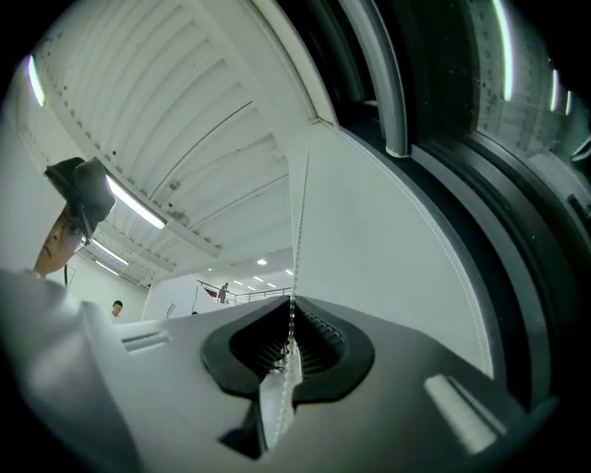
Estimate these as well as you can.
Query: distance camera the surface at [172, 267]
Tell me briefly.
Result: From the viewpoint of this photo, the surface at [172, 267] is 255.0 cm away.
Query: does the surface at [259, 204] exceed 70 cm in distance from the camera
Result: Yep
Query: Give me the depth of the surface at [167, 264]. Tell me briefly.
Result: The z-distance from the camera to the surface at [167, 264] is 248.1 cm.
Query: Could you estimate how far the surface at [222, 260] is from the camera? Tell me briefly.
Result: The surface at [222, 260] appears at a camera distance of 201.2 cm.
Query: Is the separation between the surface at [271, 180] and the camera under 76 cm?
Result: Nope
